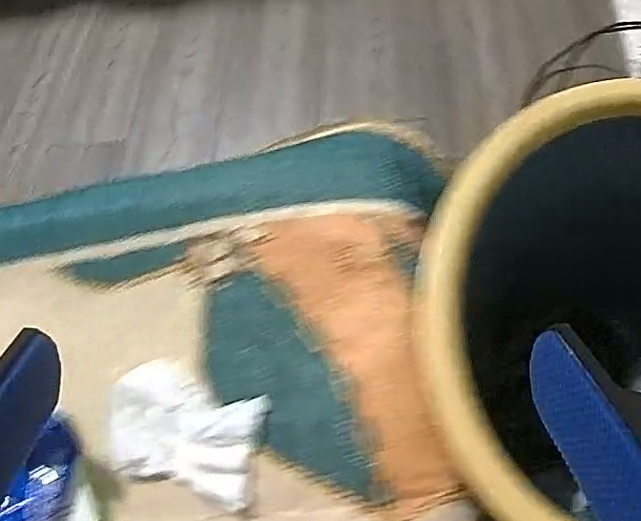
<question>The surface at (180, 67) or the surface at (166, 289): which one is nearer the camera? Use a full sentence.</question>
<answer>Between the surface at (180, 67) and the surface at (166, 289), the lens is nearest to the surface at (166, 289).</answer>
<question>Looking at this photo, what's the depth of the surface at (404, 235)? Use a full sentence.</question>
<answer>From where the picture was taken, the surface at (404, 235) is about 30.4 centimetres away.</answer>
<question>The surface at (78, 333) — depth? Use a full sentence.</question>
<answer>The surface at (78, 333) lies at roughly 30.9 centimetres from the camera.</answer>
<question>Tell me the distance from the viewpoint to the surface at (413, 387). Use a full sentence.</question>
<answer>The range from the camera to the surface at (413, 387) is 26.6 centimetres.</answer>
<question>What depth would a depth sensor at the camera report for the surface at (192, 447)? Use a full sentence.</question>
<answer>The estimated depth of the surface at (192, 447) from the camera is 26.6 centimetres.</answer>
